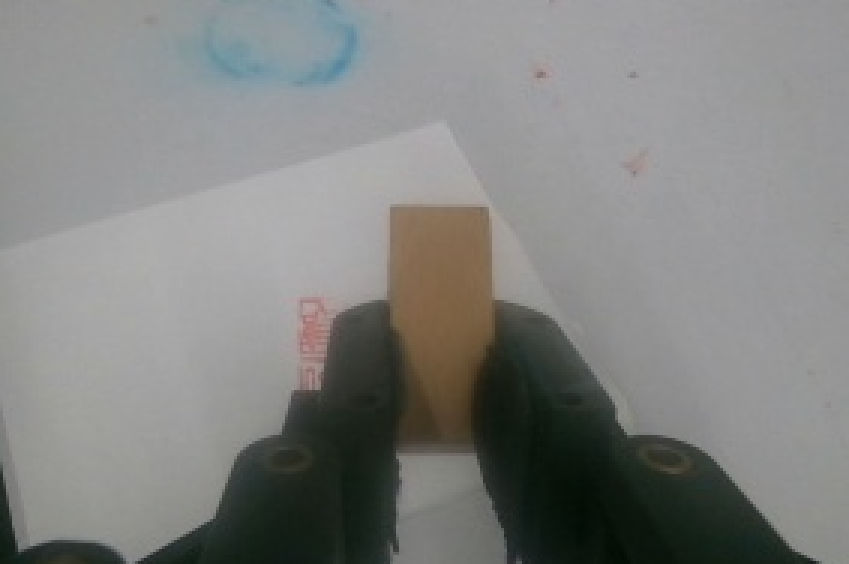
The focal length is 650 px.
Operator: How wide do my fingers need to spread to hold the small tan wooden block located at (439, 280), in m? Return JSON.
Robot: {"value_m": 0.015}
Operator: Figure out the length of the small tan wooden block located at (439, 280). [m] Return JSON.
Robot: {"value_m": 0.036}
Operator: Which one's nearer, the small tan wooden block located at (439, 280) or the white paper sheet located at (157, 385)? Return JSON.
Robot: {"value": "small tan wooden block"}
